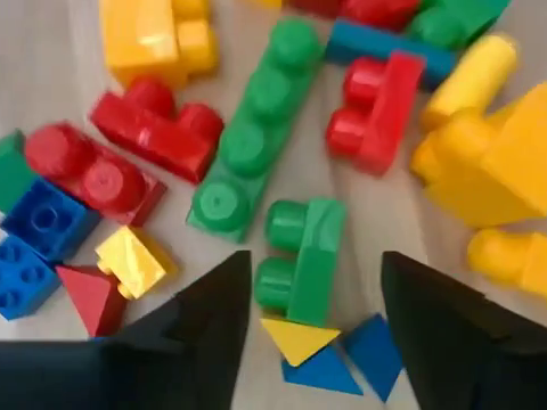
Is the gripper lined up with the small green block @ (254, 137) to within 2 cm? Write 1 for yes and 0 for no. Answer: 0
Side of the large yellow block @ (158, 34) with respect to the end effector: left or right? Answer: Left
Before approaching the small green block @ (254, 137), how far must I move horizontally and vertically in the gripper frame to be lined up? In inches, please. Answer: 1.0 in left, 1.0 in up
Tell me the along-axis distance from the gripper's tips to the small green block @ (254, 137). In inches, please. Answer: 3.7 in
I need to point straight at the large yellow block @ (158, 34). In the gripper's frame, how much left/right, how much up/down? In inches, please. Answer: 3.1 in left, 3.0 in up
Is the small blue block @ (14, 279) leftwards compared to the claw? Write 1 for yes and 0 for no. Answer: 1
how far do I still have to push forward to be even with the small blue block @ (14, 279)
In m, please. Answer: 0.064 m
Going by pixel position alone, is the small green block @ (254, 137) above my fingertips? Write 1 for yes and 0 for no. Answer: 1
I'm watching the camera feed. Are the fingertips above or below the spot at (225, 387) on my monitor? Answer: Above
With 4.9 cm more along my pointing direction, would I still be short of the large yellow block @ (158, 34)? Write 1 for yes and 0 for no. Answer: 1
